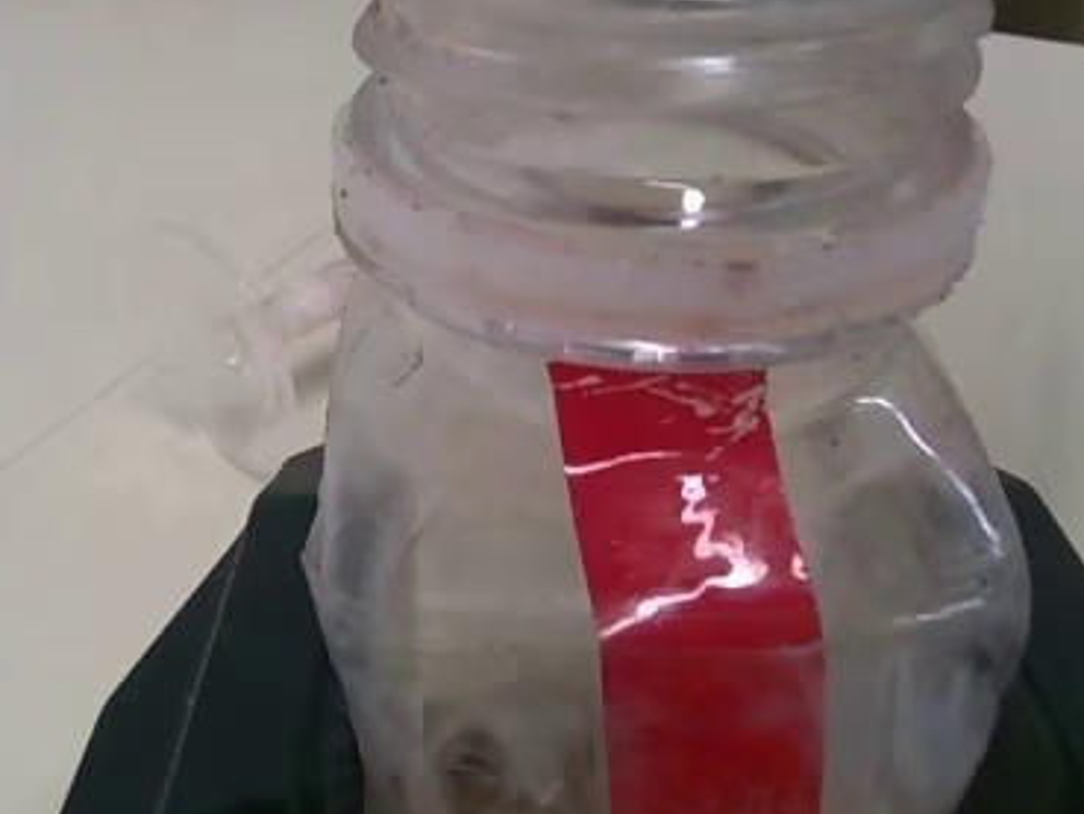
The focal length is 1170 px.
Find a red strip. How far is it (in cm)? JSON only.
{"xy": [697, 574], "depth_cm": 6.0}
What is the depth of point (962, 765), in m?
0.065
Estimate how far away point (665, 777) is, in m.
0.062
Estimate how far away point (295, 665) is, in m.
0.065
